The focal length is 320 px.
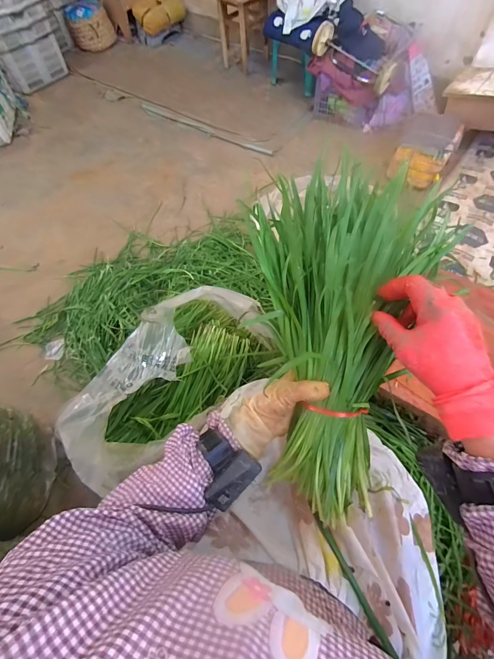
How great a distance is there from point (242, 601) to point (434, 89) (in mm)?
2641

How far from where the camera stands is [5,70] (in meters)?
1.92

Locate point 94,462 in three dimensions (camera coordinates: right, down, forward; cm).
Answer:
(-28.5, 24.8, 59.0)

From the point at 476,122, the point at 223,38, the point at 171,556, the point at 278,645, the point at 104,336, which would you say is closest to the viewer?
the point at 278,645

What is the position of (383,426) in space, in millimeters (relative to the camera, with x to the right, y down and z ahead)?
(338, 239, 781)

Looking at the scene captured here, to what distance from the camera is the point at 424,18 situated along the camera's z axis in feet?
5.81

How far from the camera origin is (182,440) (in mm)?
420

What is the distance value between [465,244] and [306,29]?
150.1cm

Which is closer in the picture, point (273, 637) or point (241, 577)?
point (273, 637)

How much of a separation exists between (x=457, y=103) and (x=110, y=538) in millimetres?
2176

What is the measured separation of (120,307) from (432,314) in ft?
3.49

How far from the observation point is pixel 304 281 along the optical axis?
41.7 cm

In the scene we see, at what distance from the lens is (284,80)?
84.58 inches

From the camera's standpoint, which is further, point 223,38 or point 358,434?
point 223,38

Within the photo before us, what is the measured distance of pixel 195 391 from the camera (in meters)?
0.84

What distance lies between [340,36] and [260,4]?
77.2 centimetres

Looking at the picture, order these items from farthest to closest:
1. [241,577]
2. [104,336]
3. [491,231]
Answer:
1. [491,231]
2. [104,336]
3. [241,577]

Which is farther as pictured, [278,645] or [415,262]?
[415,262]

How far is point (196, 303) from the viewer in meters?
0.94

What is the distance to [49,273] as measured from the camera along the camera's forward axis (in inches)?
54.29

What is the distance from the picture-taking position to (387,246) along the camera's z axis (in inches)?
15.32

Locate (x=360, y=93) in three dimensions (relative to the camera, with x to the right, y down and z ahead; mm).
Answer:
(602, -1257, 1680)

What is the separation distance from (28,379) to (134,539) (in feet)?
3.45
